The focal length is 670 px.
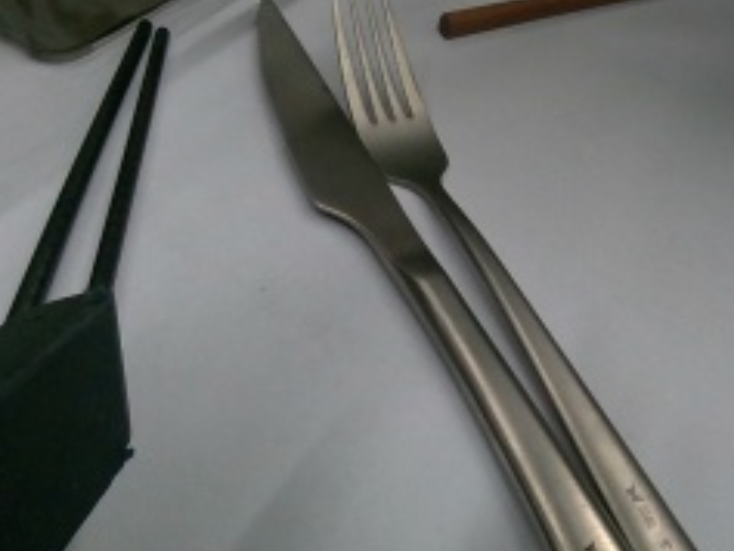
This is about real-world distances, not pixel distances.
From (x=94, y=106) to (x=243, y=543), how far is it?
134mm

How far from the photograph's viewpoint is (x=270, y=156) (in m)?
0.191

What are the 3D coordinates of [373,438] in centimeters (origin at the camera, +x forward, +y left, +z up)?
(14.0, -0.1, -3.4)

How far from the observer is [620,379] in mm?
155

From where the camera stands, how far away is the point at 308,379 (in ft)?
0.485

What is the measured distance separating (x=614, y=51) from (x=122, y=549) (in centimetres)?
22.6

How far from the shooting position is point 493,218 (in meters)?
0.184

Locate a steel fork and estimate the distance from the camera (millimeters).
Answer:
(463,236), 173 millimeters

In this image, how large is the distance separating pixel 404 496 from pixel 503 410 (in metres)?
0.027

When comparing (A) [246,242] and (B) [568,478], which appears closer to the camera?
(B) [568,478]

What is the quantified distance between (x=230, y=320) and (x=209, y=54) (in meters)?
0.105

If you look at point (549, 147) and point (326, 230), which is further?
point (549, 147)

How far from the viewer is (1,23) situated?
20.5 cm

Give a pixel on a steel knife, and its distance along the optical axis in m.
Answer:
(388, 230), 0.170 m

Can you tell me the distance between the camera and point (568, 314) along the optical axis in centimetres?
16.6

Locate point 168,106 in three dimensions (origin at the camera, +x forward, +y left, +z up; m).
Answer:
(0.200, 0.058, 0.050)

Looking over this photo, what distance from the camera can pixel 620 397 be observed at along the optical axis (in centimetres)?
15.2

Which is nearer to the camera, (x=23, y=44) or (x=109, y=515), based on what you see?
(x=109, y=515)

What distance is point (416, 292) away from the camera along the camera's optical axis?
15.9 centimetres
